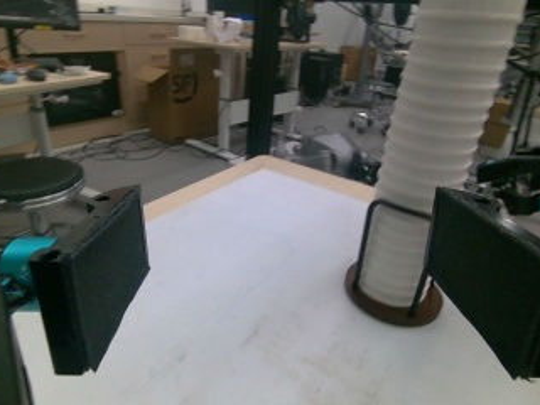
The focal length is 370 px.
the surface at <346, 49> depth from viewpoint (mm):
4850
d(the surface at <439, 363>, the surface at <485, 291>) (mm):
319
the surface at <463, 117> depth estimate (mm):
307
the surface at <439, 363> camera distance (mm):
350
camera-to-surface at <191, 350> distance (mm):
337
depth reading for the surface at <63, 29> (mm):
1618
